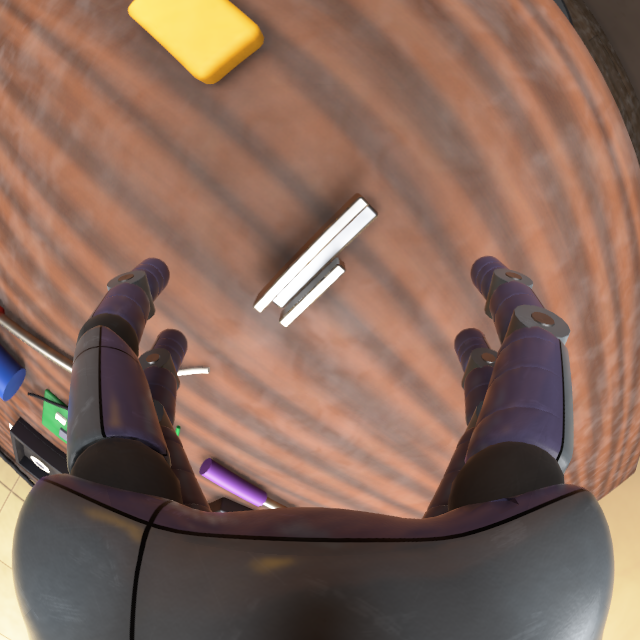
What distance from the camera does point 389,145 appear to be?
17.0 cm

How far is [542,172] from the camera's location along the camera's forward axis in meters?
0.169

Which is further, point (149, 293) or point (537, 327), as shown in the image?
point (149, 293)

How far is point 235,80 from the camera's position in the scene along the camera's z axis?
0.482 feet

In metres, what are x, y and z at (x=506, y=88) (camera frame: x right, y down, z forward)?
(0.133, -0.166, 0.140)

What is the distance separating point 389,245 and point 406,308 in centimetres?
5.4

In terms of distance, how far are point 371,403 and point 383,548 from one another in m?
0.269

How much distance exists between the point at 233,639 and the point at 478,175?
0.788 ft

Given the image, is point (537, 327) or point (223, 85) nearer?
point (537, 327)

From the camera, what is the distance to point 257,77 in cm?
14.7

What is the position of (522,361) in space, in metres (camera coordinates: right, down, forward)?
(0.049, 0.010, 0.061)

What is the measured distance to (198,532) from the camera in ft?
0.092

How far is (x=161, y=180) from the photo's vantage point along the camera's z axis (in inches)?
7.08

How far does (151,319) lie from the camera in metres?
0.238

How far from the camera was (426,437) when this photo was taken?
31.4 centimetres

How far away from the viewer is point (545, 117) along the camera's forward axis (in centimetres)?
14.6

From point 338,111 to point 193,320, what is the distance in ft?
0.640

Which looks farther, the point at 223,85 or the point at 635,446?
the point at 635,446

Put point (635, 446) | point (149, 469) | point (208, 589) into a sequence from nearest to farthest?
1. point (208, 589)
2. point (149, 469)
3. point (635, 446)

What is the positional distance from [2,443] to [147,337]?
827mm

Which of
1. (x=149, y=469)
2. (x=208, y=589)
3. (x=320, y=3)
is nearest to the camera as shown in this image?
(x=208, y=589)

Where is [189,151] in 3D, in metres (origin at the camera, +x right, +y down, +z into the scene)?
(-0.090, -0.116, 0.171)

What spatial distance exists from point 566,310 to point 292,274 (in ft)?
0.877
